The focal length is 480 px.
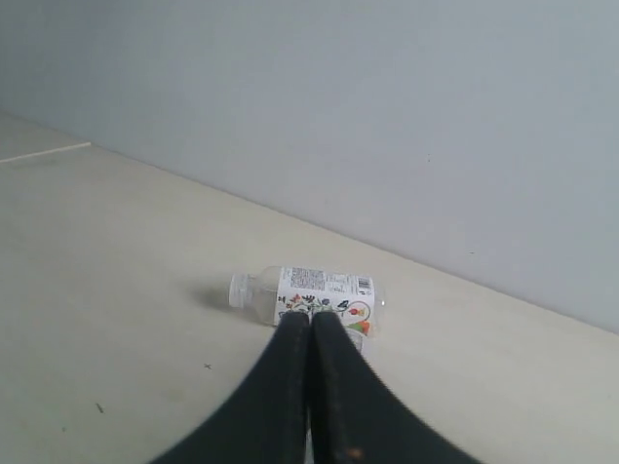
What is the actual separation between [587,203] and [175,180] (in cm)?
70.0

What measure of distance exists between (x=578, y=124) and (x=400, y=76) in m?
0.233

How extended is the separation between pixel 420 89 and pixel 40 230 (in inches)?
22.83

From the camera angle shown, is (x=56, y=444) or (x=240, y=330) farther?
(x=240, y=330)

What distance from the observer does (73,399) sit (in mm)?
442

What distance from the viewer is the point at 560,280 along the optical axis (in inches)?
25.99

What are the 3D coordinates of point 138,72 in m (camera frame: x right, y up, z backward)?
(-0.334, 0.312, -0.933)

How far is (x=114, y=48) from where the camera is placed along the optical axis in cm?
94.3

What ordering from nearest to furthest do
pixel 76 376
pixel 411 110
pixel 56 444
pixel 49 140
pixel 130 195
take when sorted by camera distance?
pixel 56 444
pixel 76 376
pixel 411 110
pixel 130 195
pixel 49 140

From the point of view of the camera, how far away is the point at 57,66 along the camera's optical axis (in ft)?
3.470

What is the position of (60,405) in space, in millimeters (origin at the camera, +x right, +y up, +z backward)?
(-220, -153, -435)

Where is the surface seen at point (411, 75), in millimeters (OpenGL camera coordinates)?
(142, 217, -660)

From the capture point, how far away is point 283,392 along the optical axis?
0.081 metres

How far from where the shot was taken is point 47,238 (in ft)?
2.249

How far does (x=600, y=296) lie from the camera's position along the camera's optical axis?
0.641 meters

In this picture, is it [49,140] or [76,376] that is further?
[49,140]

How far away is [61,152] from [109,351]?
0.660 meters

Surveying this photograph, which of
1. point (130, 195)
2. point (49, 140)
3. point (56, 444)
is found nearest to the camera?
point (56, 444)

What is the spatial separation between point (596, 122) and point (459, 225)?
0.217 meters

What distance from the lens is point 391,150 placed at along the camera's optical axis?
2.353 feet

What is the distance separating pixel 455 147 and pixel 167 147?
57.9 cm

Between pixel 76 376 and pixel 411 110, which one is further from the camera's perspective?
pixel 411 110

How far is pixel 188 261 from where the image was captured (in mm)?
677
